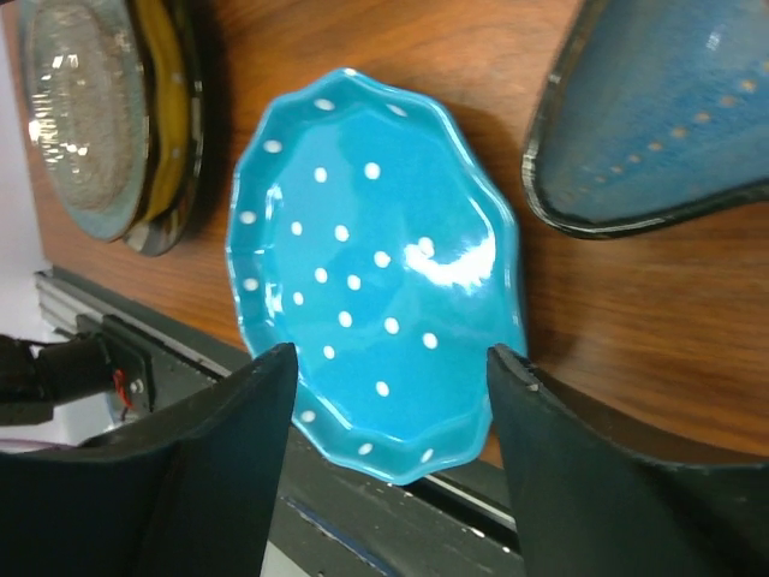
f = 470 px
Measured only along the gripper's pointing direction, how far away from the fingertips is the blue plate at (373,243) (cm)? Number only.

8.5

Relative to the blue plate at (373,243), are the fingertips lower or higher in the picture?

Lower

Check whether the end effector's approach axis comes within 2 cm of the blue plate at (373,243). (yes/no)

No

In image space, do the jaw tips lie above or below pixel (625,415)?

Above

